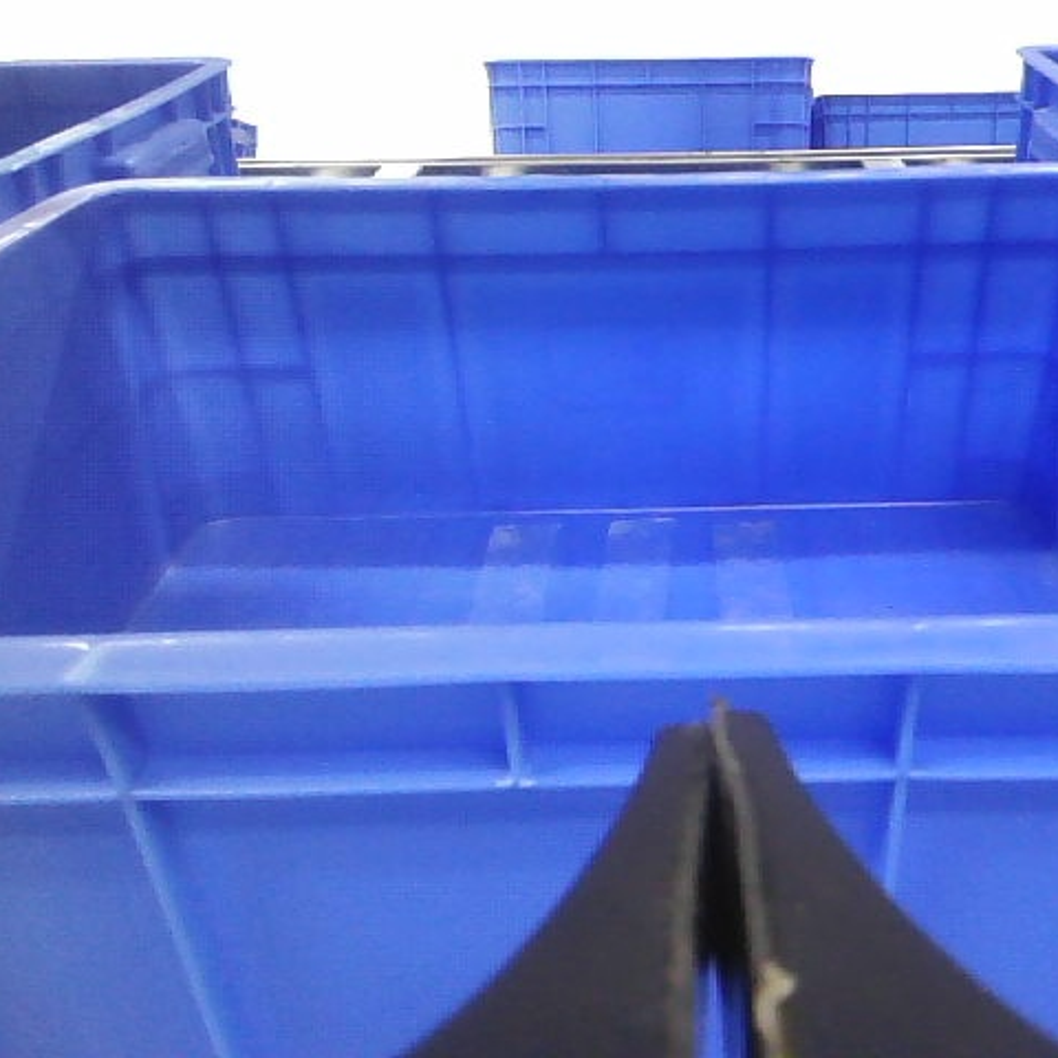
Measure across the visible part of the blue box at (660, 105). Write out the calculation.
Actual size ≈ 39.4 cm
Edges: (493, 107), (810, 104)
Size in the image = √((810 - 493)² + (107 - 104)²) = 317 px
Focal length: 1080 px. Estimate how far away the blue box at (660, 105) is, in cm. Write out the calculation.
Depth = focal length × actual size / size in the image = 1080 × 39.4 / 317 = 134.2 cm
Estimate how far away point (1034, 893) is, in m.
0.215
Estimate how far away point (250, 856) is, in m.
0.204
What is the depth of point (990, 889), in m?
0.214
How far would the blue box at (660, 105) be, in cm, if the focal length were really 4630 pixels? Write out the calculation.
Depth = focal length × actual size / size in the image = 4630 × 39.4 / 317 = 575.5 cm
